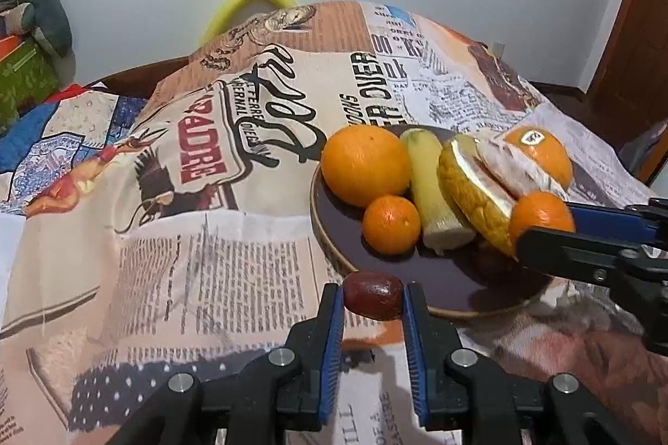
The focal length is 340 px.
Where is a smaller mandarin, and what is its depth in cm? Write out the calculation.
Location: (393, 223)
Opposite edges: (391, 195), (391, 256)
Apparent span = 256 - 195 = 61 px
True span ≈ 3.8 cm
Depth = focal length × true span / apparent span = 340 × 3.8 / 61 = 21.2 cm
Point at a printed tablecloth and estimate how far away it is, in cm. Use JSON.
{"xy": [243, 250], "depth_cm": 20.1}
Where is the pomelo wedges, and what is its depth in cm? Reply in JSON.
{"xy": [475, 196], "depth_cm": 18.8}
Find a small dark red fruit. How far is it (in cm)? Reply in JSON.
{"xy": [372, 287], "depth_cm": 11.8}
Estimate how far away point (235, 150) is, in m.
0.284
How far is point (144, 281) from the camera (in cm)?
17.1
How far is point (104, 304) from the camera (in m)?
0.171
